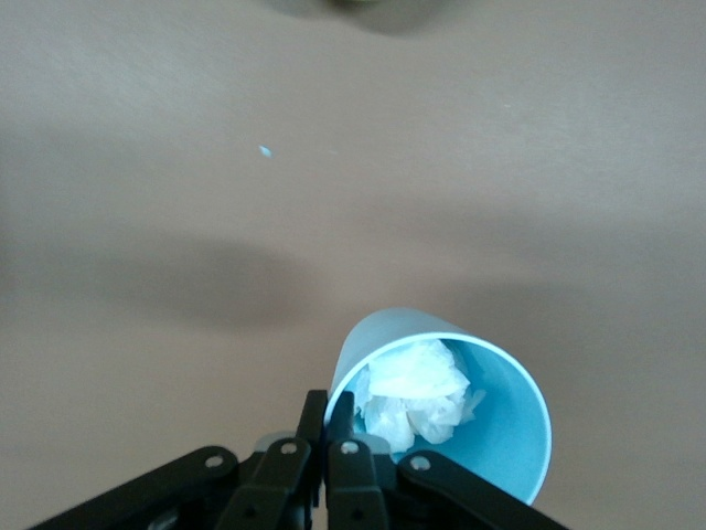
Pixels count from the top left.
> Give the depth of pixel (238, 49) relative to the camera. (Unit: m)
0.294 m
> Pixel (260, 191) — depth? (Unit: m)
0.322 m
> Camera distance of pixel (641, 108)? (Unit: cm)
32.4 cm
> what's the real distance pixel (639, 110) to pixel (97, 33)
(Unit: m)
0.395 m
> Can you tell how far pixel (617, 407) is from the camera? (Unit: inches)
15.6 in
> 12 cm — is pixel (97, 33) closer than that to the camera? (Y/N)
N
